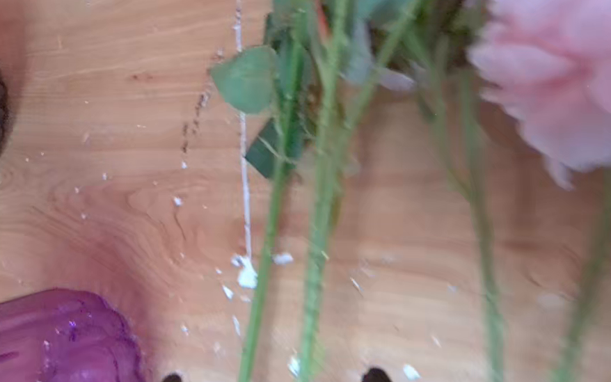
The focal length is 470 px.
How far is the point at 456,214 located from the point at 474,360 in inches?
1.92

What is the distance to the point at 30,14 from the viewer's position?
0.341m

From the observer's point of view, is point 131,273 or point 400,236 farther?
point 131,273

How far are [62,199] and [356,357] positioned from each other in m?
0.215

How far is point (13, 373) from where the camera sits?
0.663 ft

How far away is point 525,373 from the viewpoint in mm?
174

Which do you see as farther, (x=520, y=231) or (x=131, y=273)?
(x=131, y=273)

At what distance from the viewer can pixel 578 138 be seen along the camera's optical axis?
4.67 inches

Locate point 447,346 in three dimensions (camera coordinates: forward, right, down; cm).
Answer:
(18.6, 5.2, 5.2)

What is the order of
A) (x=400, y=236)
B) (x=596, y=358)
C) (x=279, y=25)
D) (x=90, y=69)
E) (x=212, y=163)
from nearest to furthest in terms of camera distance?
1. (x=596, y=358)
2. (x=400, y=236)
3. (x=279, y=25)
4. (x=212, y=163)
5. (x=90, y=69)

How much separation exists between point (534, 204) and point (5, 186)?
1.126 ft

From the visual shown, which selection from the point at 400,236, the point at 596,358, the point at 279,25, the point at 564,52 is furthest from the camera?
the point at 279,25

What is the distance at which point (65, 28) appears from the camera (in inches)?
12.49

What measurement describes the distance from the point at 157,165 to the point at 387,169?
135 mm

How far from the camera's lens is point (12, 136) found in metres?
0.337

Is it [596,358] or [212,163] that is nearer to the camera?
[596,358]

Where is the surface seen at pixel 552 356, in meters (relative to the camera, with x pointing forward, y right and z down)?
(0.171, 0.082, 0.050)

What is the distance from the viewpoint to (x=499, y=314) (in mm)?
178

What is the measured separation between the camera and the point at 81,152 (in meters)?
0.297

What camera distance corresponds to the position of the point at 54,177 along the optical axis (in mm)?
307

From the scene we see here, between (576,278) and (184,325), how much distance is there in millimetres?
175

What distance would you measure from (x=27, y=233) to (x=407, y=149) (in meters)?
0.266

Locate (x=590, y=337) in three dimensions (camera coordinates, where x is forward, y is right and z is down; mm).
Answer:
(166, 92, 43)
